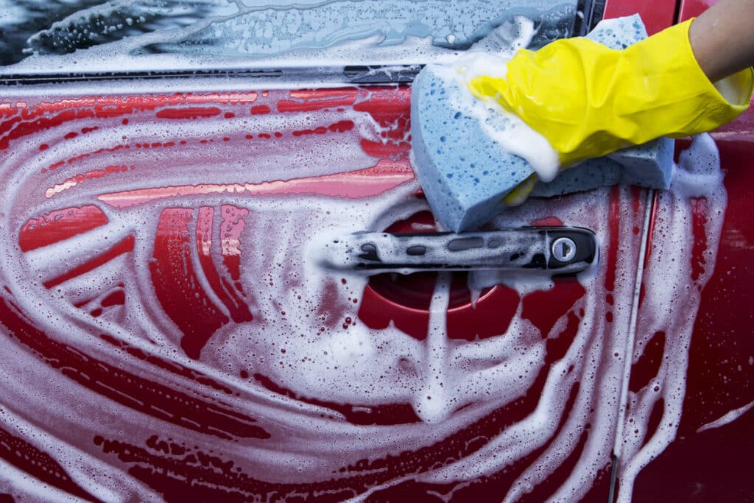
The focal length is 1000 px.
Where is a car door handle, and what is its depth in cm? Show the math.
Location: (465, 251)
Opposite edges: (325, 253), (596, 249)
Size in the image = √((596 - 325)² + (253 - 249)²) = 271 px
Real size ≈ 21.7 cm
Depth = focal length · real size / size in the image = 1000 · 21.7 / 271 = 80.1 cm
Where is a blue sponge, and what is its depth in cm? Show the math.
Location: (497, 171)
Opposite edges: (413, 155), (671, 139)
Size in the image = √((671 - 413)² + (155 - 139)²) = 258 px
Real size ≈ 20.6 cm
Depth = focal length · real size / size in the image = 1000 · 20.6 / 258 = 79.8 cm
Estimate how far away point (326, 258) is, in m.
0.801
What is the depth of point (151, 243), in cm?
80.2
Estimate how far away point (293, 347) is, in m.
0.811
